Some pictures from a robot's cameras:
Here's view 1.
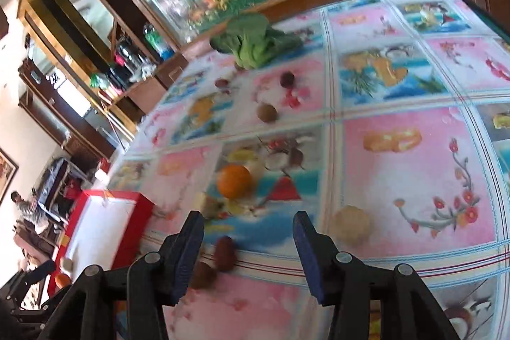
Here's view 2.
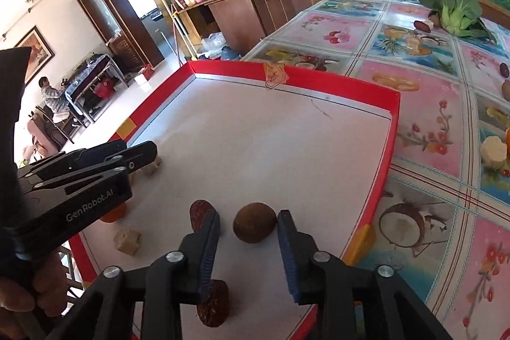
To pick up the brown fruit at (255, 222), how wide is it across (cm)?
Roughly 2.6 cm.
